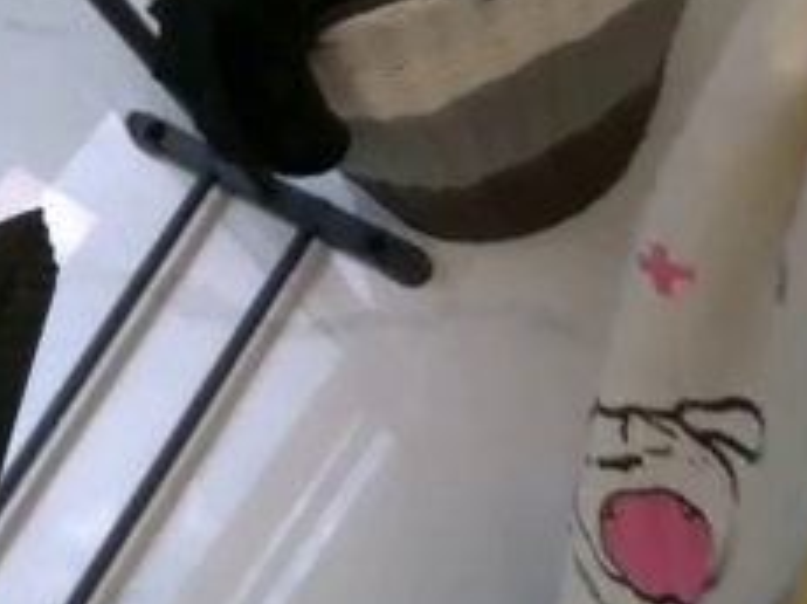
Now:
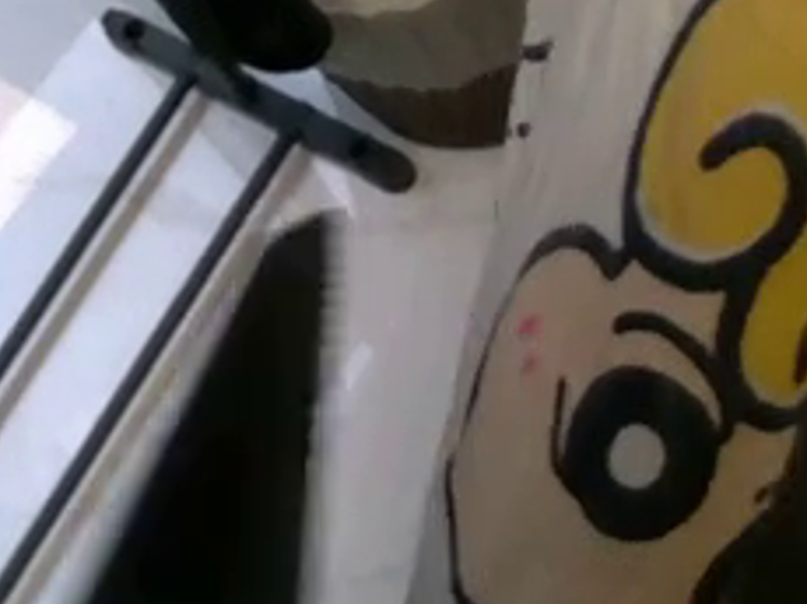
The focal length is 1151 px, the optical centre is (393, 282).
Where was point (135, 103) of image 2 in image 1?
[158, 201]
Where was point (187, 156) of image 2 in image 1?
[209, 250]
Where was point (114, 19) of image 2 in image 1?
[137, 120]
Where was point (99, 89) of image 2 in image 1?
[123, 186]
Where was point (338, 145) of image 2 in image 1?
[356, 241]
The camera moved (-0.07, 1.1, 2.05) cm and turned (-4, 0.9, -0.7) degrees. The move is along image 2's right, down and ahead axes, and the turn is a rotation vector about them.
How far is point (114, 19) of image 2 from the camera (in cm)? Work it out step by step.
Same point in image 1: (137, 120)
Lens distortion: small
Corrected for the turn = (137, 120) rotated by (4, -0.9, 0.7) degrees = (117, 33)
Parallax in y = 33 − 19 = 14 px
Pixels from centre = 33 − 282 = -249 px
Depth = (focal length × move down − pixels from centre × move ahead) / parallax = (1151 × 1.1 − (-249) × 2.05) / 14 = (1266.1 − (-510.45)) / 14 = 1776.55 / 14 = 126.9 cm
